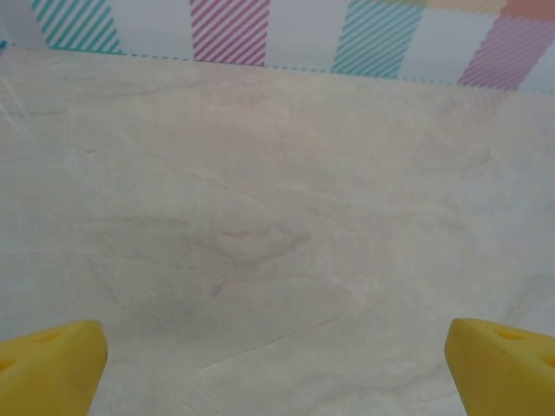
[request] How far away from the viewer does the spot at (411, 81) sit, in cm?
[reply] 43.1 cm.
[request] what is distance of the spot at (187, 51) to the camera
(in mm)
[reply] 417 mm.
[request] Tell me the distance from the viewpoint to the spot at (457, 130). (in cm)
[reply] 38.2 cm.
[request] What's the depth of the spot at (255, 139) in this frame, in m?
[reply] 0.337 m.
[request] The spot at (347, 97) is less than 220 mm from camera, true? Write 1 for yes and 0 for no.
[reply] 0
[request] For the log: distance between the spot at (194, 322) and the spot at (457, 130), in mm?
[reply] 345 mm.
